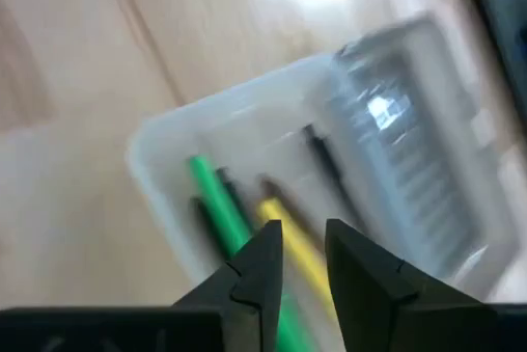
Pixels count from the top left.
How far left/right must the TCP travel to sit in line with the green pen at (x=294, y=349)?

0.4 centimetres left

The black pen at (x=319, y=145), relative to the gripper: left side or right side?

right

Report the distance the green pen at (x=294, y=349) lies ahead of the fingertips along the gripper's heading.

~4.9 centimetres

How far is the yellow pen at (x=309, y=261) from the end effector fingertips?

~10.4 centimetres

